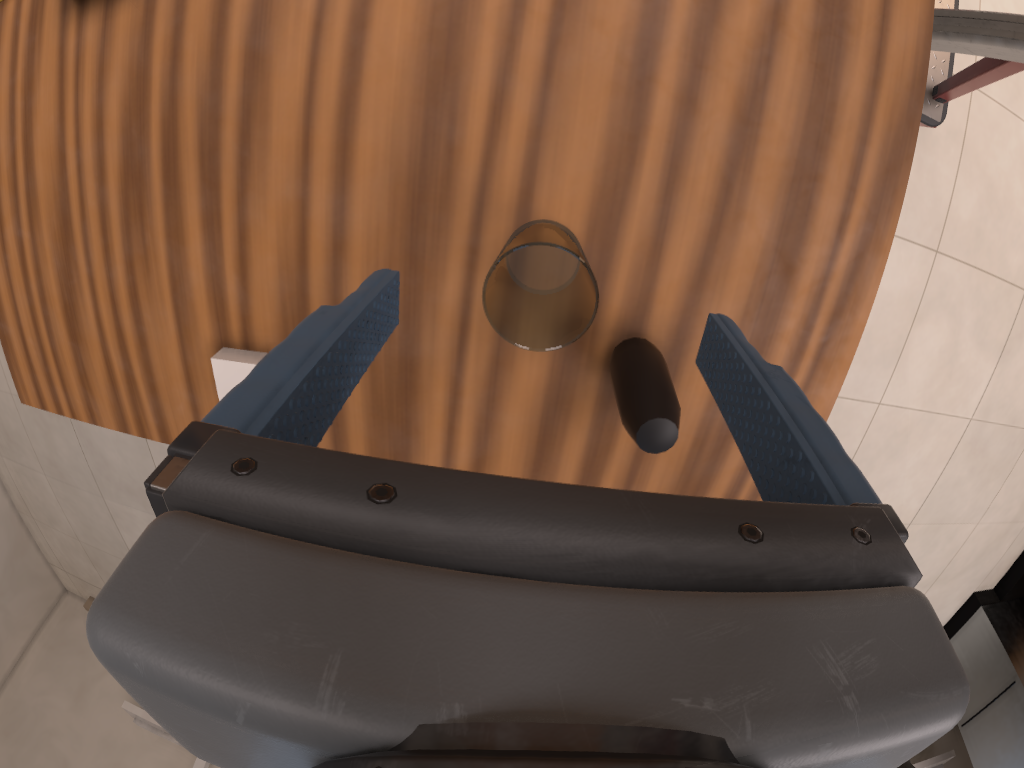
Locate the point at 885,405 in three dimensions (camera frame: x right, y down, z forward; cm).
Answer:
(116.4, 6.7, 127.8)

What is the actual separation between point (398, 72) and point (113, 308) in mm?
411

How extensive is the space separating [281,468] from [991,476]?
2421 mm

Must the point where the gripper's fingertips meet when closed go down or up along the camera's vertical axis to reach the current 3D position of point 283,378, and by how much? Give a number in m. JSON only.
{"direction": "down", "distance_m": 0.027}

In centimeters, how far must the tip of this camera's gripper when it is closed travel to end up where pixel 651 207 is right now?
21.5

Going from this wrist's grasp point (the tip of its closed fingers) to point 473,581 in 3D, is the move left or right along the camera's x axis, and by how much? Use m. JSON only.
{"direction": "left", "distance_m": 0.022}

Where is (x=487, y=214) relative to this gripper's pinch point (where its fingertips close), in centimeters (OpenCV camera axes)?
(-3.6, -10.4, 17.4)

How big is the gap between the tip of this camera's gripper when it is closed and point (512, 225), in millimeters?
202

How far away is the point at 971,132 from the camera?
0.846 m

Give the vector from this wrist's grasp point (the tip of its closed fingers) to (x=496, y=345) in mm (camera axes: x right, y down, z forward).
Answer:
(-30, -5, 230)

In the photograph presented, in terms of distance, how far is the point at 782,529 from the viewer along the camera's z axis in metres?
0.074

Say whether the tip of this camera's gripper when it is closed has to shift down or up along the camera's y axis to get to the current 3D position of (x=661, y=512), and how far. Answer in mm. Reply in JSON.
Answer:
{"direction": "down", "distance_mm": 48}

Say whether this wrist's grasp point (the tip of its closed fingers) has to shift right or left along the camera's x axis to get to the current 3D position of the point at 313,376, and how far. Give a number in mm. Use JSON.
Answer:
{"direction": "left", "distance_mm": 69}

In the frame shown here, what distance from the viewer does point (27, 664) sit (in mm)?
1861

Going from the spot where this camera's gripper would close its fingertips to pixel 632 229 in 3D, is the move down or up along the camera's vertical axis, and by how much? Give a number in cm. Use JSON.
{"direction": "up", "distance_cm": 9.3}

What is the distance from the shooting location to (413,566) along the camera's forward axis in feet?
0.205

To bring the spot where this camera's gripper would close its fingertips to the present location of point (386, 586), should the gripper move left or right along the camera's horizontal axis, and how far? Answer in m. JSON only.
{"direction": "left", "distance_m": 0.032}

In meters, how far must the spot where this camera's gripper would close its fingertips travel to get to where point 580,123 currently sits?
0.215

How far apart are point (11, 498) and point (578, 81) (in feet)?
12.332

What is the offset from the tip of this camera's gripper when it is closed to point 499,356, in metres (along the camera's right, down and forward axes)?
(-0.028, 0.004, 0.235)
